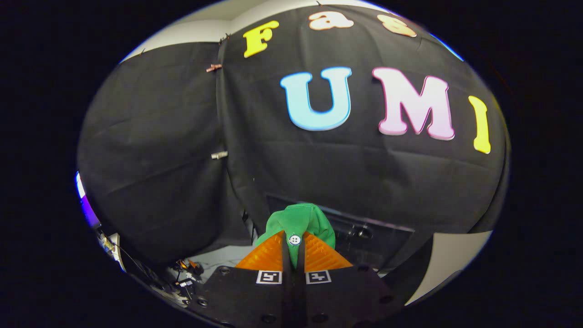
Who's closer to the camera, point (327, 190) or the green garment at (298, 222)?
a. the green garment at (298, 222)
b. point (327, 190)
a

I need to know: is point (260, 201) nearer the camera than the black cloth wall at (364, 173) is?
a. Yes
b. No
b

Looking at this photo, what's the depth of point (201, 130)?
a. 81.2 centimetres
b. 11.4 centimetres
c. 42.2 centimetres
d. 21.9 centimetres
a

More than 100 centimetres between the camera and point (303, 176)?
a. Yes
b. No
b

